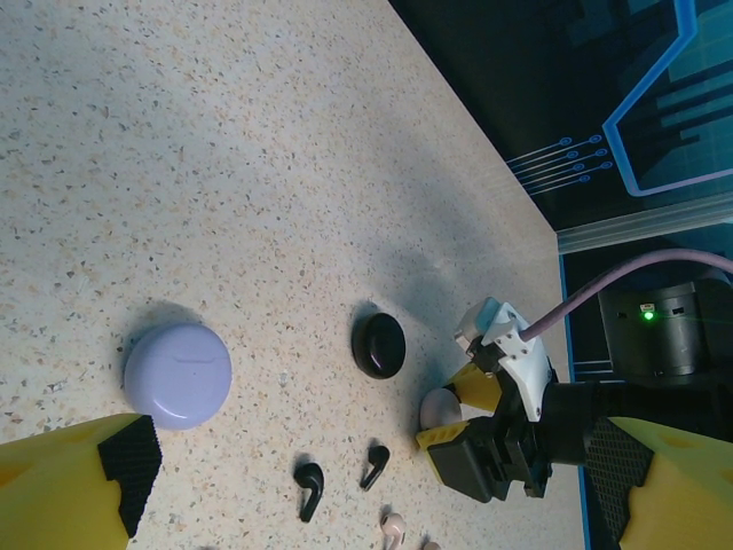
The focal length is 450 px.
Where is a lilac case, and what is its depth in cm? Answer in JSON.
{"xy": [178, 375], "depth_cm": 19.9}
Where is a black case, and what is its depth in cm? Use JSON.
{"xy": [378, 345], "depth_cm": 32.1}
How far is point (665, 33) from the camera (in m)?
0.518
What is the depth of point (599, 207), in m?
0.839
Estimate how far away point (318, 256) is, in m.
0.316
